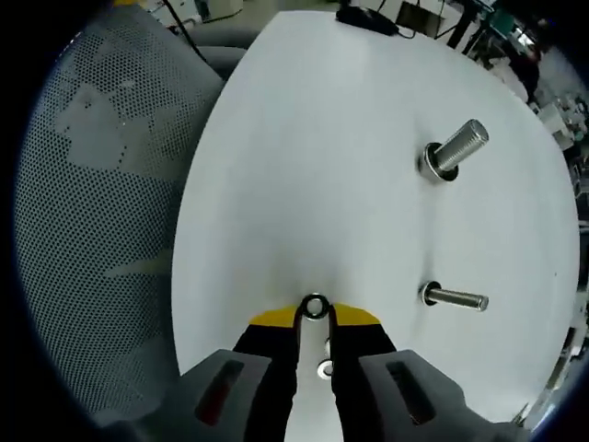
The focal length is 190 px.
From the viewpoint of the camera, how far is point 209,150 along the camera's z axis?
0.14m

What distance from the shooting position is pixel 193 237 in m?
0.13

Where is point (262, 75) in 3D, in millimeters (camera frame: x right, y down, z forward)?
(-50, -156, 163)

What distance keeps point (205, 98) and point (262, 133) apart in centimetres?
9.2

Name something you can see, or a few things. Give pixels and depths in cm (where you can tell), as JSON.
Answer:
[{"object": "white table", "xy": [304, 146], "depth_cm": 14.3}, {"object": "thicker stud", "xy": [456, 146], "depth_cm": 9.9}, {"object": "small steel washer", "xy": [315, 306], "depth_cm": 12.1}, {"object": "mesh chair", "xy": [101, 184]}, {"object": "thin threaded stud", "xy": [456, 297], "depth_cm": 8.5}]

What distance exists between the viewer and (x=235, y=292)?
122 mm

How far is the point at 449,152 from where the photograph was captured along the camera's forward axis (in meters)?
0.11

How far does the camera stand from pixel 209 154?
0.14 metres

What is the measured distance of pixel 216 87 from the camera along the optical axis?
0.16 meters

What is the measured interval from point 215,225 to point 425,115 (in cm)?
22.1

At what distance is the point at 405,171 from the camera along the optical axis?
0.14 metres

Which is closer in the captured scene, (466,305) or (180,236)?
(466,305)

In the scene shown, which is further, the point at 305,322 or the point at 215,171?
the point at 215,171

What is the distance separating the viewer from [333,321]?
87 millimetres

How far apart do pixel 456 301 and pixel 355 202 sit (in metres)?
0.10

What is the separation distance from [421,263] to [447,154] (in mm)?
84

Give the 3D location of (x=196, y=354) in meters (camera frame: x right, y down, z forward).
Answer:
(-0.092, 0.110, 0.110)
